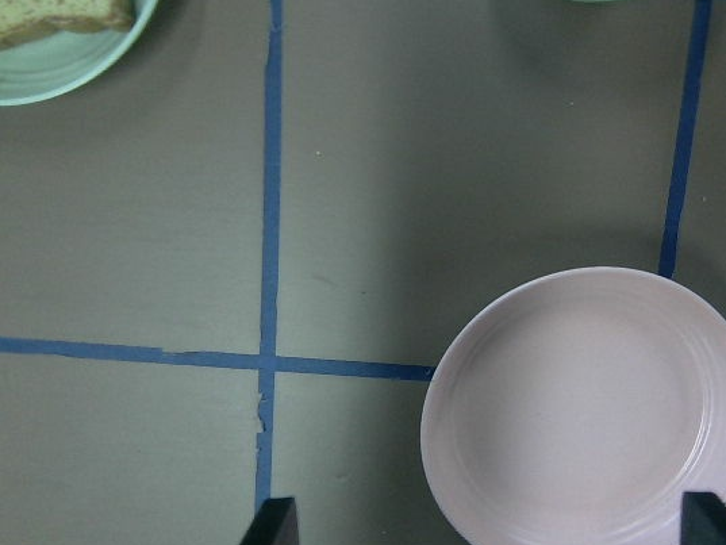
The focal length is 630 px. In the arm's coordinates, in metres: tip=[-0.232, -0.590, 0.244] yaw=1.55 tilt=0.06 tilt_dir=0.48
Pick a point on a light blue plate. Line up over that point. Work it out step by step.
Light blue plate: pixel (41, 70)
Spot straight below the gripper: (444, 311)
Error right in the image ≈ -0.235 m
Error up in the image ≈ 0.149 m
Image right, in the arm's axes = (cos(yaw), sin(yaw)) = (cos(1.55), sin(1.55)) = (0.021, 1.000)
Image up, in the arm's axes = (-sin(yaw), cos(yaw)) = (-1.000, 0.021)
Move = error right × image right + error up × image up = -0.235 × (0.021, 1.000) + 0.149 × (-1.000, 0.021) = (-0.154, -0.232) m
Goal = tip + move = (-0.232, -0.590) + (-0.154, -0.232) = (-0.386, -0.822) m
Distance to move = √((-0.154)² + (-0.232)²) = 0.278 m
Already lined up (within 0.02 m)? 0.278 ≥ 0.02, so no
